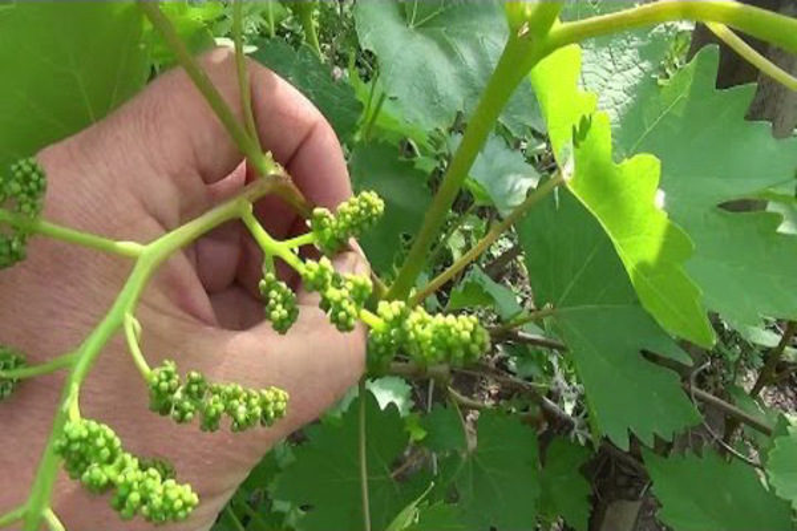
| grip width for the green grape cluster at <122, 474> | 11 millimeters |
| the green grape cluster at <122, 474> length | 32 millimeters |
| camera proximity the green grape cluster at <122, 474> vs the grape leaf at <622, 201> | the green grape cluster |
